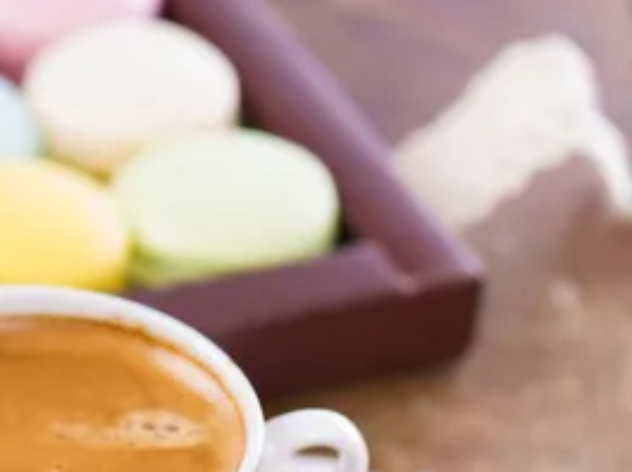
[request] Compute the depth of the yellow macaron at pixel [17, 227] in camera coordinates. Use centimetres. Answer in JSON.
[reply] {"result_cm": 73.2}
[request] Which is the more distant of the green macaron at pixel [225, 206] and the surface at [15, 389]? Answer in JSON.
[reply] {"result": "green macaron at pixel [225, 206]"}
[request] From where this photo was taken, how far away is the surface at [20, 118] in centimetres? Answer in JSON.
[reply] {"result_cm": 77.5}
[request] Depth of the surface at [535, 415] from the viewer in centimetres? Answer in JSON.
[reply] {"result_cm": 73.2}
